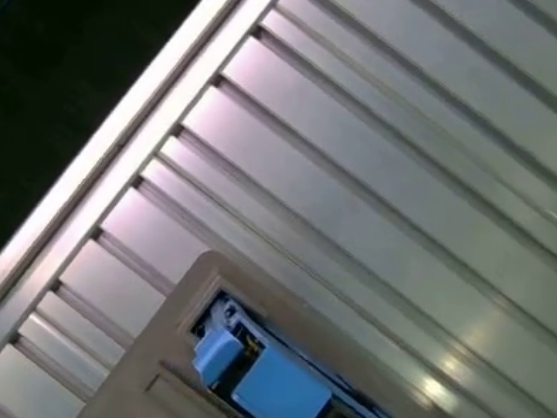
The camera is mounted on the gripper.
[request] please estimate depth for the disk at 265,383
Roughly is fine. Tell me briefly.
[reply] It's roughly 18 centimetres from the lens.
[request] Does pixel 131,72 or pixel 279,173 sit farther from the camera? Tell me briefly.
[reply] Pixel 131,72 sits farther back.
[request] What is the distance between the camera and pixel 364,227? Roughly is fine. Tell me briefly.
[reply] Around 35 centimetres.
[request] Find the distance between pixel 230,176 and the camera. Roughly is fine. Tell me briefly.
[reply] I'd say 34 centimetres.
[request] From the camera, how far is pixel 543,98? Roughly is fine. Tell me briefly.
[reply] Pixel 543,98 sits about 37 centimetres away.
